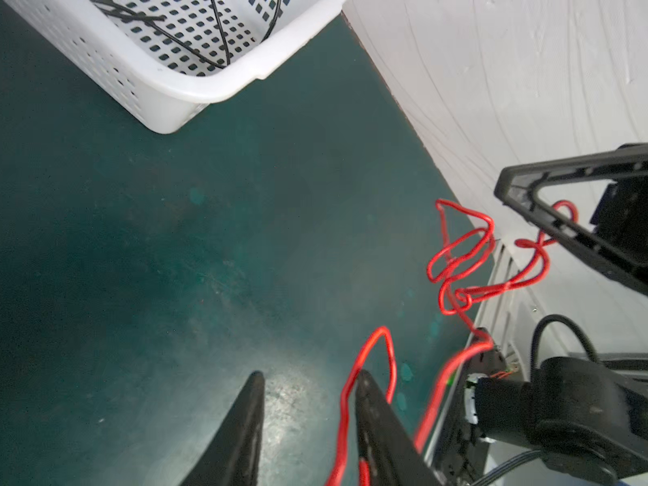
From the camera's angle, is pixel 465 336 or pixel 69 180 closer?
pixel 69 180

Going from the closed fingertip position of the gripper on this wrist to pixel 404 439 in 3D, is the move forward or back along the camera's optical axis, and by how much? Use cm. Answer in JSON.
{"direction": "back", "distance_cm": 3.2}

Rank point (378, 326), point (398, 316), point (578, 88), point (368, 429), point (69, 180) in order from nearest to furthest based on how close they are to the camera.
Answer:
1. point (368, 429)
2. point (69, 180)
3. point (378, 326)
4. point (398, 316)
5. point (578, 88)

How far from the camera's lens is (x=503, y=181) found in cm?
14.5

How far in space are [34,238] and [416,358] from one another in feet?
1.19

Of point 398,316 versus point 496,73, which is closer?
point 398,316

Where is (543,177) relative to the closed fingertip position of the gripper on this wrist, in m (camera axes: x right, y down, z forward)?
(0.115, -0.078, 0.046)

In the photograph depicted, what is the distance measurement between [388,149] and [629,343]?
1.813 feet

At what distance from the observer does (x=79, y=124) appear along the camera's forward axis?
0.19m

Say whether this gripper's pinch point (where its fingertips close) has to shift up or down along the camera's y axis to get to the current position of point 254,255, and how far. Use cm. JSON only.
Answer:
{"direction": "up", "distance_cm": 3.7}

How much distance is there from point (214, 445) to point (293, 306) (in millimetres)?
198

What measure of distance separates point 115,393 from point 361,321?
0.22 metres

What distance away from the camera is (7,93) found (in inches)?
6.58

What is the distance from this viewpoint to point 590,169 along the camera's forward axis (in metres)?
0.14

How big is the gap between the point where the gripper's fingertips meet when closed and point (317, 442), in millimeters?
181

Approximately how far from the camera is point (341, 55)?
406mm

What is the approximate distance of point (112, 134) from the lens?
0.654ft

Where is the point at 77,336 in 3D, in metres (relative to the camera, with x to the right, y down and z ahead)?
(-0.154, 0.054, 0.163)

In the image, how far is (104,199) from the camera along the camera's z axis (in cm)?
18.7

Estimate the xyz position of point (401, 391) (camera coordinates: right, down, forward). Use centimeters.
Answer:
(8.3, 15.0, 30.9)

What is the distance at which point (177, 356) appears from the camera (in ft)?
0.63

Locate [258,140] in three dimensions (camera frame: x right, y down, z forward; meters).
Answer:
(-0.070, -0.101, 0.278)

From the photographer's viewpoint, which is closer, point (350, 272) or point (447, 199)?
point (350, 272)

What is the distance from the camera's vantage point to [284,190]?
28.3 centimetres

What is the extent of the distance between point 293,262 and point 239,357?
92 mm

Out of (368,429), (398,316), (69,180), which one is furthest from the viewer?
(398,316)

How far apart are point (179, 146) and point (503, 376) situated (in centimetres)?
49.5
